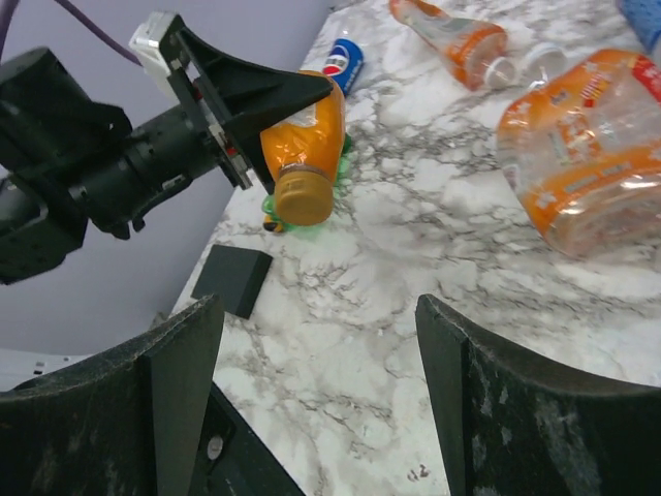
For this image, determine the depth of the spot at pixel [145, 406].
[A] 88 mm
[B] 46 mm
A
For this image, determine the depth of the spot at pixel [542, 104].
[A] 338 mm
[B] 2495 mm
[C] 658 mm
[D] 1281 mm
A
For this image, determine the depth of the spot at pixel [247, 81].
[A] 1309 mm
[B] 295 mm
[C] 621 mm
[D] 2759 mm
B
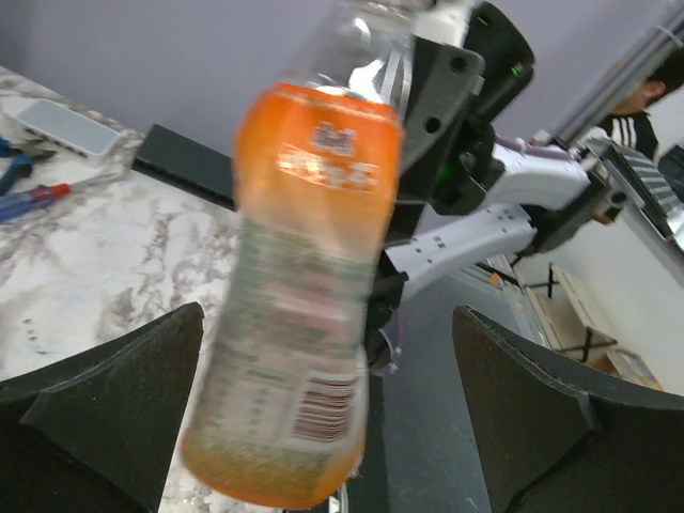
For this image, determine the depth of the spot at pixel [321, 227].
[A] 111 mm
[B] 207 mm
A
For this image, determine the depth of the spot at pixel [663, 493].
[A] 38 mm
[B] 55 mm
B
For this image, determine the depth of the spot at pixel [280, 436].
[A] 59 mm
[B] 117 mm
B
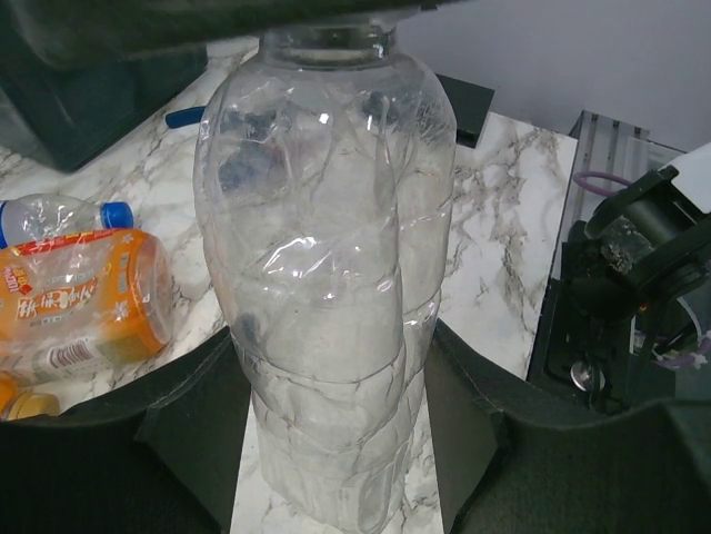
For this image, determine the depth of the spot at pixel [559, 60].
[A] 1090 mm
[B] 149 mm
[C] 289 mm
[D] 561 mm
D
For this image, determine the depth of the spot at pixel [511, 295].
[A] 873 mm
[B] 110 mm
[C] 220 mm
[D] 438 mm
D
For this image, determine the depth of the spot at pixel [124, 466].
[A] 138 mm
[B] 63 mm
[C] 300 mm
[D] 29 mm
B
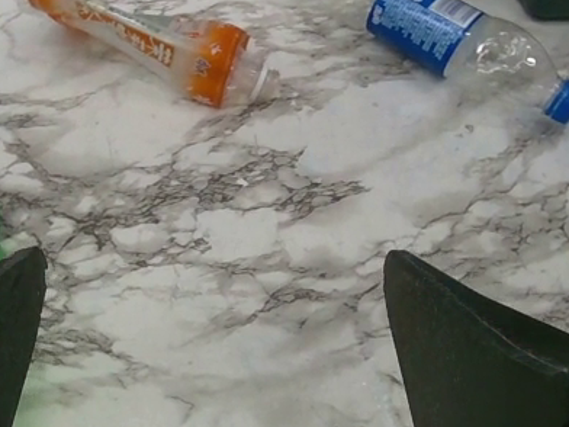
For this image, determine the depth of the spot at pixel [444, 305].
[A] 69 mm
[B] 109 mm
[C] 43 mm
B
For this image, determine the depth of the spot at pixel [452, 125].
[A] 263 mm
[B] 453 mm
B
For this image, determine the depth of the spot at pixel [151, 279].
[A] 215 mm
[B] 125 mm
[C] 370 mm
C
